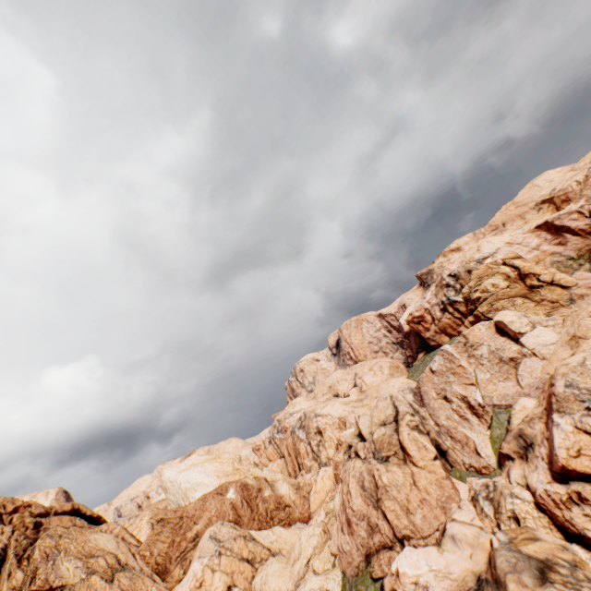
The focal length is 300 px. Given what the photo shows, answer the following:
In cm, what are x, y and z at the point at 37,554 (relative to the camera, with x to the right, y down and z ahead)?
(-2544, 2553, 2912)

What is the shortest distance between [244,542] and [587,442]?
1527 inches

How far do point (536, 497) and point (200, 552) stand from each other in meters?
37.2

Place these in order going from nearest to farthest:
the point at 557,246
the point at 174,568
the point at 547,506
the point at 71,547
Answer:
the point at 547,506
the point at 557,246
the point at 71,547
the point at 174,568

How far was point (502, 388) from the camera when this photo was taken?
2188cm

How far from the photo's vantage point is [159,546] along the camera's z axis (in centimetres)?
3859

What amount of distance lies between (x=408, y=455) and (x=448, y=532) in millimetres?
5215

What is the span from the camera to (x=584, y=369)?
51.3ft

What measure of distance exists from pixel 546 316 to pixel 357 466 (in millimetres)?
19378

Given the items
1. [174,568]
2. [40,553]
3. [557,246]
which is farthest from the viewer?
[174,568]

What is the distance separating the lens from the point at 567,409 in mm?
15219

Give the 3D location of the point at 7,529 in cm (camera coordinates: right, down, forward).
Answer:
(-2958, 2408, 3039)

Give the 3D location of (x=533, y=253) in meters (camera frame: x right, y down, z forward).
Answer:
(20.72, -3.66, 25.75)

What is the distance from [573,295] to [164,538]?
53.1 m

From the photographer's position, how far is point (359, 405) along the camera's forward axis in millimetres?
71125

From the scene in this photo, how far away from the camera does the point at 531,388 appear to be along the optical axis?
66.7 feet

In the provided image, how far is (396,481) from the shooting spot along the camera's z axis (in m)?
22.2

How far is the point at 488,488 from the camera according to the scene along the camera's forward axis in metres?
18.0

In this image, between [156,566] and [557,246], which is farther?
[156,566]

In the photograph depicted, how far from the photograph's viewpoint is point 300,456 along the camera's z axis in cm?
6912

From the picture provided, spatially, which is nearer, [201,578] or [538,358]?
[538,358]

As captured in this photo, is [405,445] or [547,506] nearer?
[547,506]

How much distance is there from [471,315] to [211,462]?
52652 mm
